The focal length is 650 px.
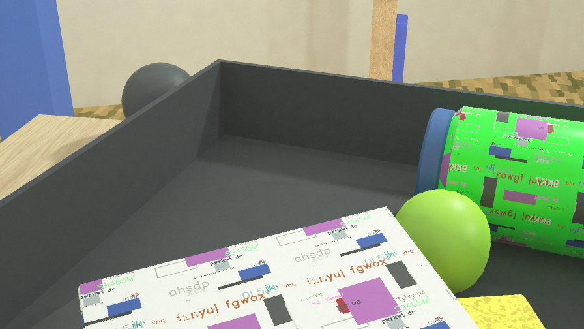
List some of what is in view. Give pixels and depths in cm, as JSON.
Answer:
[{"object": "jar", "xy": [511, 173], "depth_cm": 41.0}]

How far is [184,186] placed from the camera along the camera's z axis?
1.749 ft

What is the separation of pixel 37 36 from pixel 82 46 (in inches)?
45.70

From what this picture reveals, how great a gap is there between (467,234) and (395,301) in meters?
0.090

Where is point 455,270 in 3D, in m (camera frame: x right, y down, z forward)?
(0.094, 0.061, 0.375)

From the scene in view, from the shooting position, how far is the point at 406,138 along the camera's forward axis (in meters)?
0.559

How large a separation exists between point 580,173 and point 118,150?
0.305 metres

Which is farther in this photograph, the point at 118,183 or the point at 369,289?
the point at 118,183

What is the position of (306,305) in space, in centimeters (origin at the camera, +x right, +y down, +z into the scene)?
(0.7, 6.5, 30.3)

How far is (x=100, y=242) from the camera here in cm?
46.0

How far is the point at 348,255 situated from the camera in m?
0.330

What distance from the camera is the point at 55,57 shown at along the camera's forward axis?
5.760ft

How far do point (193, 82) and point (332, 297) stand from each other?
0.294 m

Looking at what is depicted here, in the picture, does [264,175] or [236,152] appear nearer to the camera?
[264,175]

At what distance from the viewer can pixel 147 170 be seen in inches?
19.81

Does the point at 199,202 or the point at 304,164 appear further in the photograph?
the point at 304,164

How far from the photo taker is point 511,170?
41.0 centimetres

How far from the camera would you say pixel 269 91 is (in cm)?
58.7
